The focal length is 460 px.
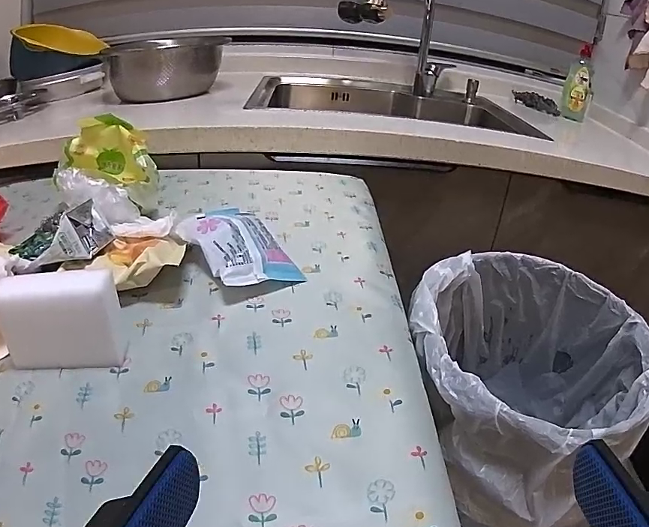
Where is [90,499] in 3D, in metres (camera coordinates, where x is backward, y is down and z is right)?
(-0.222, 0.131, -0.143)

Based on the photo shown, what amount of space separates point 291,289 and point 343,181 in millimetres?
294

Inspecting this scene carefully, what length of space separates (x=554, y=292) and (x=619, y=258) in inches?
19.38

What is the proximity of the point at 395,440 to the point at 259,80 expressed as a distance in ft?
3.173

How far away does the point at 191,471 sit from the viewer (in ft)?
0.350

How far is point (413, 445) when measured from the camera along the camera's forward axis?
0.886 ft

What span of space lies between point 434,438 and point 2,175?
2.614ft

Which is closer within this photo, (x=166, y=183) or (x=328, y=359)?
(x=328, y=359)

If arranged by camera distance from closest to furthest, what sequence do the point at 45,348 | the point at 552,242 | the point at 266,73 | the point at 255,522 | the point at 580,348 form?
the point at 255,522
the point at 45,348
the point at 580,348
the point at 552,242
the point at 266,73

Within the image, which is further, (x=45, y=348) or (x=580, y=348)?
(x=580, y=348)

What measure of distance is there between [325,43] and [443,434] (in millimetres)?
1113

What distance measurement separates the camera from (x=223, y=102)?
81.1 centimetres

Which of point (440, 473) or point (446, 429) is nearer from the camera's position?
point (440, 473)

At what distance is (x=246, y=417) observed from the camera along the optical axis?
28.8cm

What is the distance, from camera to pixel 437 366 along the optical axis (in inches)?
13.48

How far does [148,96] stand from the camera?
0.816 m

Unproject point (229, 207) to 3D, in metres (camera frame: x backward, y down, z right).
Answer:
(-0.568, -0.071, -0.118)

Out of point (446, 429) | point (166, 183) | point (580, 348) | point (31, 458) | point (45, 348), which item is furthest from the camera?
point (166, 183)

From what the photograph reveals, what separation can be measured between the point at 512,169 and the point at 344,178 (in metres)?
0.281

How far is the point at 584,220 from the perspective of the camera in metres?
0.778

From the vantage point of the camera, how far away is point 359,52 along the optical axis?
1.163 meters

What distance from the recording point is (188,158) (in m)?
0.692

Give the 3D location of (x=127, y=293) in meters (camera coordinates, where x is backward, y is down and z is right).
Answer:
(-0.400, 0.023, -0.182)
